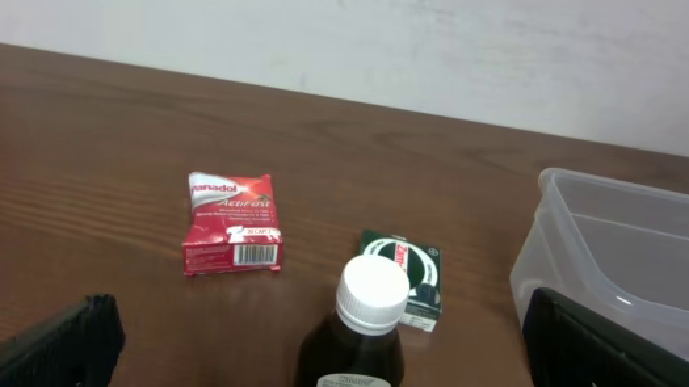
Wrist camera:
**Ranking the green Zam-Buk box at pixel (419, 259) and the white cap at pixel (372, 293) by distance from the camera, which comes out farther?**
the green Zam-Buk box

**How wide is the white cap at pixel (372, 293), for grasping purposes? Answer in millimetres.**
~28mm

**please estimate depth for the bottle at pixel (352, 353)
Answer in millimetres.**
~186mm

